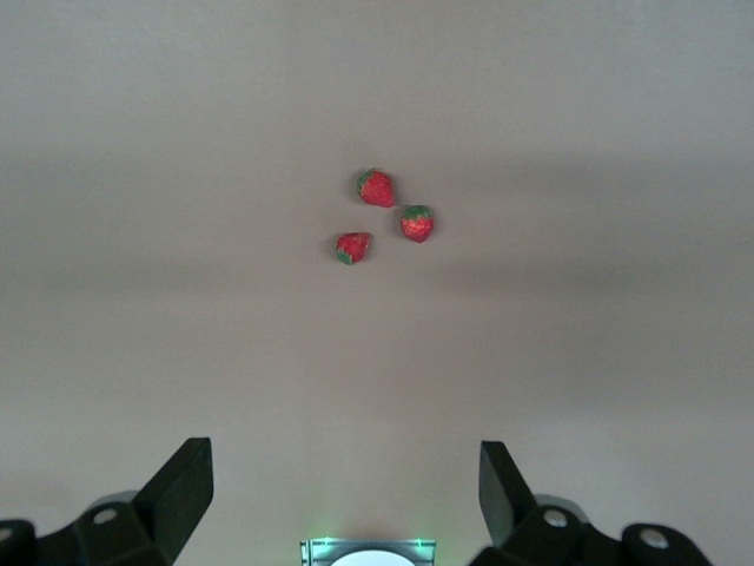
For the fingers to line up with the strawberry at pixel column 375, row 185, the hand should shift one centimetre right.
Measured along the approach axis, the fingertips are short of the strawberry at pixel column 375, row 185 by twenty-seven centimetres.
